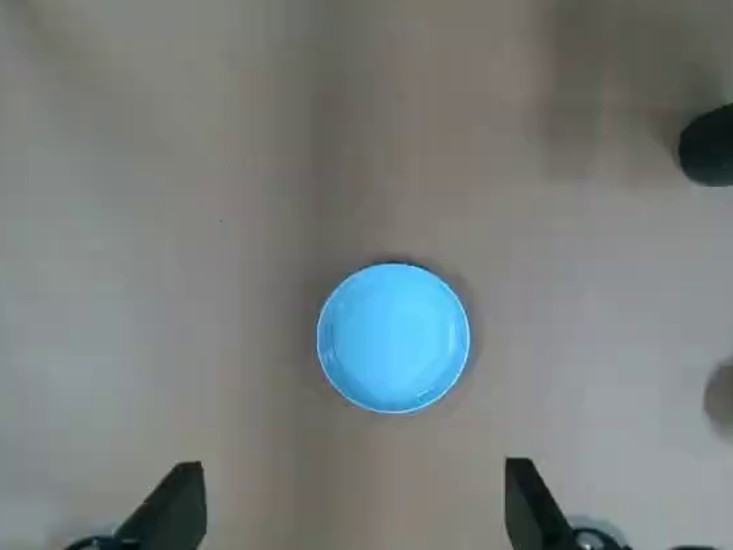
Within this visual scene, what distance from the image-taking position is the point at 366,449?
27.75 inches

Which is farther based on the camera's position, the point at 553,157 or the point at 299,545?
the point at 299,545

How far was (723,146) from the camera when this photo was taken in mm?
566

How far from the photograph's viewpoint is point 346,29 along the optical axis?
2.124ft

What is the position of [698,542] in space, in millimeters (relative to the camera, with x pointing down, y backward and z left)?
(385, -700, -476)

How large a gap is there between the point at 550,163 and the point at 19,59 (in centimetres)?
69.3

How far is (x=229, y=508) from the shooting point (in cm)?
72.1

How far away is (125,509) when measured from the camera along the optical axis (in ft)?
2.384

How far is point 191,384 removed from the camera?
704 mm

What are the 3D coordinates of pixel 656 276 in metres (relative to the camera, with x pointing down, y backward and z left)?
(0.003, -0.664, -0.388)

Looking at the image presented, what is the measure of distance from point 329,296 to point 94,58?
0.427 m

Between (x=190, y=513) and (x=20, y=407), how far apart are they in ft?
2.424

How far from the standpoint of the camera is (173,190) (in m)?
0.677

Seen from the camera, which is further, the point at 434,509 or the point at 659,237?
the point at 434,509

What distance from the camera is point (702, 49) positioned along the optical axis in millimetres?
632

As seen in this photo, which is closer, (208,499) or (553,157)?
(553,157)

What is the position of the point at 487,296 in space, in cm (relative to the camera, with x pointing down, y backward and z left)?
(2.9, -67.6, -16.2)

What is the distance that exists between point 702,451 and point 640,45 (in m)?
0.557

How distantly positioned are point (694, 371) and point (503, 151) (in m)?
0.400

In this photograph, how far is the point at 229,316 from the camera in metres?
0.692

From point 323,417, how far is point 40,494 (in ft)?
1.370
